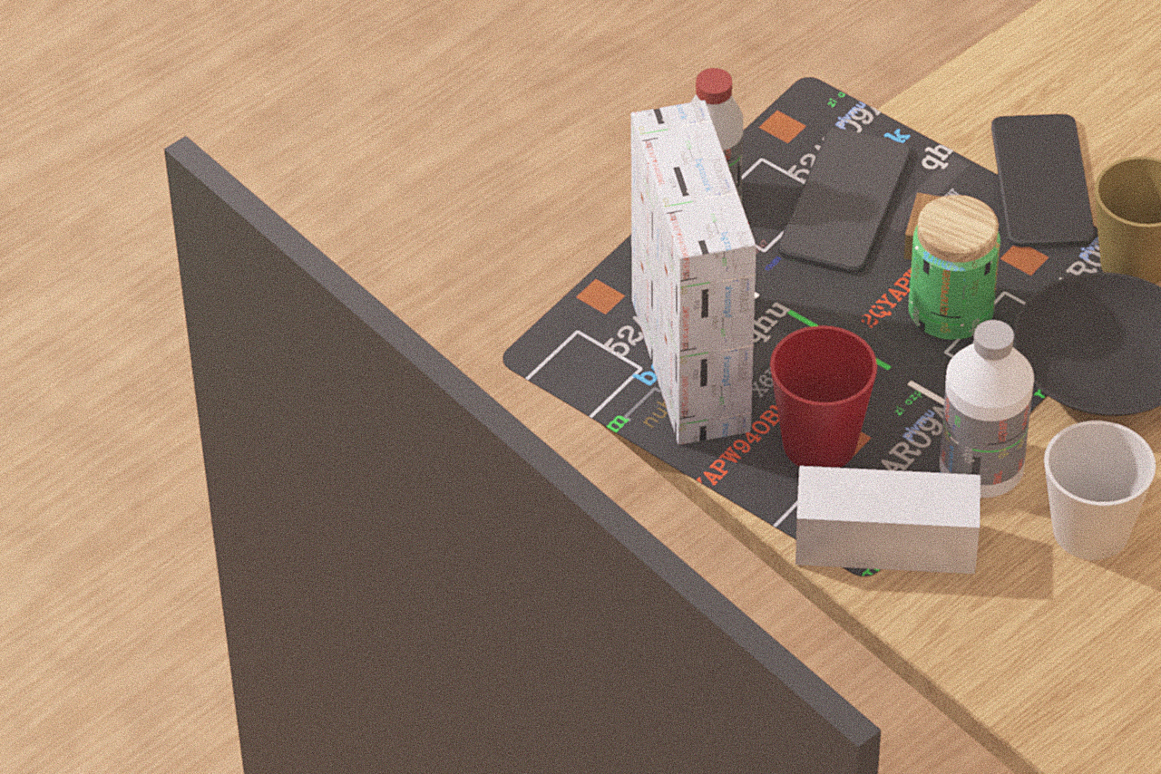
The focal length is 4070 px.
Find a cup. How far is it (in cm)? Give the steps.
Location: (1130, 217)
Edge pixels: (1127, 158), (1127, 274)
Size in pixels = 274 - 158 = 116 px
Real size ≈ 9.6 cm
Depth = focal length · real size / size in pixels = 4070 · 9.6 / 116 = 336.8 cm
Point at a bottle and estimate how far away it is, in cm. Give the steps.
Location: (987, 411)
Edge pixels: (944, 404), (1029, 412)
Size in pixels = √((1029 - 944)² + (412 - 404)²) = 85 px
Real size ≈ 6.6 cm
Depth = focal length · real size / size in pixels = 4070 · 6.6 / 85 = 316.0 cm
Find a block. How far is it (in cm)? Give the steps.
Location: (888, 519)
Edge pixels: (797, 515), (979, 524)
Size in pixels = √((979 - 797)² + (524 - 515)²) = 182 px
Real size ≈ 14.0 cm
Depth = focal length · real size / size in pixels = 4070 · 14.0 / 182 = 313.1 cm
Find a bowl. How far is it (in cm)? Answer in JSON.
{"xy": [1095, 343], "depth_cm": 332.8}
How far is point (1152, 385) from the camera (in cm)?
329.6
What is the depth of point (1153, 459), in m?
3.14
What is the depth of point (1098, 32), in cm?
357.7
